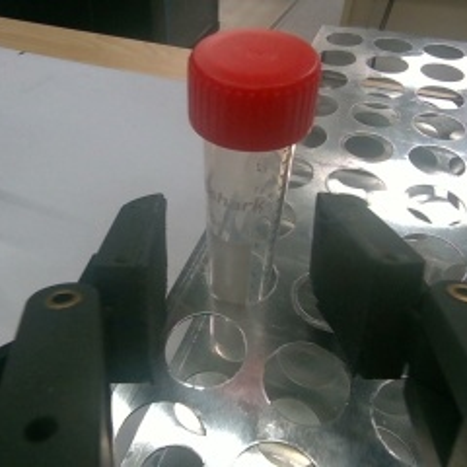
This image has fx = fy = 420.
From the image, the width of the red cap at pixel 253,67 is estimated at 2.0 centimetres.
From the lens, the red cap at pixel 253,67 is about 6.3 centimetres away.
